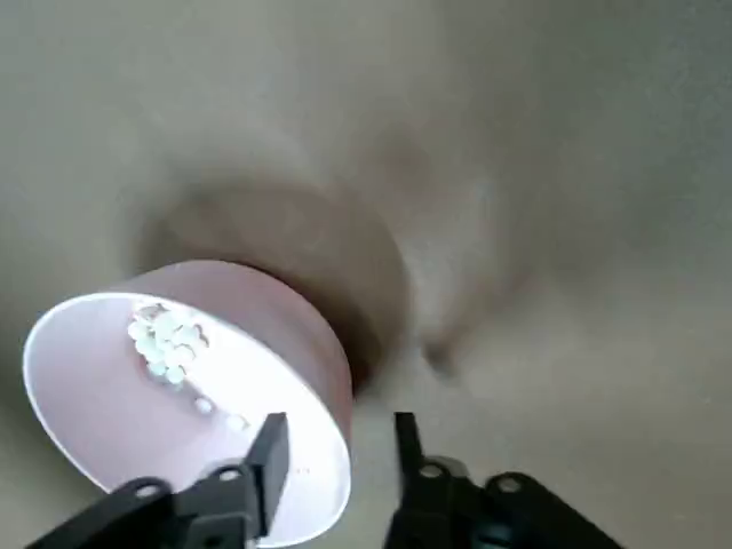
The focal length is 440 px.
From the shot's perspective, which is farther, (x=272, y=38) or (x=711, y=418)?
(x=711, y=418)

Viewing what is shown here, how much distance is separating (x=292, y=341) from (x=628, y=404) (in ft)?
0.40

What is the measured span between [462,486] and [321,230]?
89 millimetres

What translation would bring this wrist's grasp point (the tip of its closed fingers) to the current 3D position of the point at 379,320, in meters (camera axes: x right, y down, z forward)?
(0.013, -0.038, 0.008)

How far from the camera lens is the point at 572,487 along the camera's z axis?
185 millimetres

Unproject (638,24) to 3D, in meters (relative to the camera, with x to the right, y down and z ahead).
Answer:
(0.065, -0.061, 0.106)

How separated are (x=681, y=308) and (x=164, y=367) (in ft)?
0.65

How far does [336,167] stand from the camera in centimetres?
13.9

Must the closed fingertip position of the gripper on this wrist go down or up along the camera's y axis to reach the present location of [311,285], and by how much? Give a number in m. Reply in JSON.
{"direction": "up", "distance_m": 0.051}

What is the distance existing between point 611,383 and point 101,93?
19.9 centimetres

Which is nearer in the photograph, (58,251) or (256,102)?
(256,102)

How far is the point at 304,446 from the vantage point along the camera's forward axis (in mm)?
187

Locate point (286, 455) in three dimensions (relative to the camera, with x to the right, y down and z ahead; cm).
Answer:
(-2.7, 5.9, 14.5)

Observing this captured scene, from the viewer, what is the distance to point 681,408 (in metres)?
0.16

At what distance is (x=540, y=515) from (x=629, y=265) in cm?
8.2

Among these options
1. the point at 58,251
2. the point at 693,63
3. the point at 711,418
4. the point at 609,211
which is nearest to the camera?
the point at 693,63

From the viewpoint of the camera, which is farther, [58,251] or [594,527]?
[58,251]

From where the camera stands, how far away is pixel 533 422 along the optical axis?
0.565 feet

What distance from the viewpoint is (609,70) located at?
0.11 metres

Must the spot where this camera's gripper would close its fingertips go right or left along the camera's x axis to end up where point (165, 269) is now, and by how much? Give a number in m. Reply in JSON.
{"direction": "left", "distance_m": 0.059}

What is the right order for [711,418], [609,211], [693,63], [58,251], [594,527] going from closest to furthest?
[594,527] → [693,63] → [609,211] → [711,418] → [58,251]

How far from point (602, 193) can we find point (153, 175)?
0.475 feet

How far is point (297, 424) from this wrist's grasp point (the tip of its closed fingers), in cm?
4.2

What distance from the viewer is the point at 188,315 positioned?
0.574 ft

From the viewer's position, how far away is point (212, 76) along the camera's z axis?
133 millimetres

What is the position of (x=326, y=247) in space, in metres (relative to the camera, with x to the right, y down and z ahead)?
(-0.014, -0.010, 0.153)

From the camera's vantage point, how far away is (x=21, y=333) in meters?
0.21
